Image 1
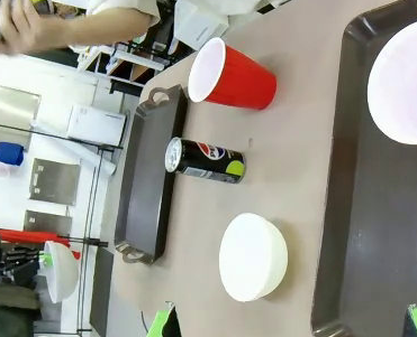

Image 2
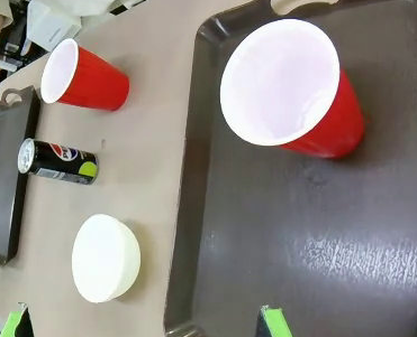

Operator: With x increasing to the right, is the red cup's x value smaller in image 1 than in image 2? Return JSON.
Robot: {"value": "no"}
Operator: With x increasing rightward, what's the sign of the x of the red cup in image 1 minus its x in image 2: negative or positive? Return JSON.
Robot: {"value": "positive"}
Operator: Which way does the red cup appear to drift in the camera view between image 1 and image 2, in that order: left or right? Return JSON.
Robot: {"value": "left"}
